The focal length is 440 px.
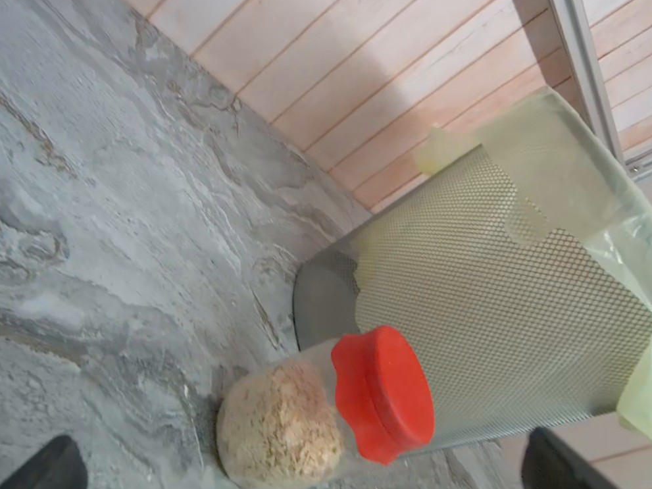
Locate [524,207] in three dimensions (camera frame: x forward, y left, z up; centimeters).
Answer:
(32.3, -14.1, 2.6)

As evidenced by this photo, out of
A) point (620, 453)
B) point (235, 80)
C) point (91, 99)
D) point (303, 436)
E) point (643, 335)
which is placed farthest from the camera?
point (620, 453)

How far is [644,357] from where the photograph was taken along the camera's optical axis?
29.6 cm

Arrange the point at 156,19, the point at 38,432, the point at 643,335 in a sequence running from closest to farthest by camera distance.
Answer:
1. the point at 38,432
2. the point at 643,335
3. the point at 156,19

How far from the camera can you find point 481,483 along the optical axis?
0.629 m

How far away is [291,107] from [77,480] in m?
0.578

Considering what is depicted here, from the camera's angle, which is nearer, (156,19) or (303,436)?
(303,436)

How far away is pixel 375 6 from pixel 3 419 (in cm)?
52.3

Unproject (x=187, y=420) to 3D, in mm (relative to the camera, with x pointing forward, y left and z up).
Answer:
(285, 88, -102)

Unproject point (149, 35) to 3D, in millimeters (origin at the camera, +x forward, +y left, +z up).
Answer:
(421, 179, 198)

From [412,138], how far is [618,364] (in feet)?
1.551

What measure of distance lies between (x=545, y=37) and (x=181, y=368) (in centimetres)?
62.2

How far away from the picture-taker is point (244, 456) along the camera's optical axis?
28.0 centimetres

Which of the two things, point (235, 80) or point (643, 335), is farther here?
point (235, 80)

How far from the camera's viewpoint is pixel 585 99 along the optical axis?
0.682 meters

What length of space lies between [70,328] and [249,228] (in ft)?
0.664

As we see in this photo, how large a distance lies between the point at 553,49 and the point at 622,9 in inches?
3.64

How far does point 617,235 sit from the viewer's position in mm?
278

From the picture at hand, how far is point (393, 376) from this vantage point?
254mm

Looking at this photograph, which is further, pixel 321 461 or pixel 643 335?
pixel 643 335

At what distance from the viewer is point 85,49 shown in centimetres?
33.7

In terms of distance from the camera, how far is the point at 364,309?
43.5 cm

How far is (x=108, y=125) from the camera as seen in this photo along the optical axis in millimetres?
329
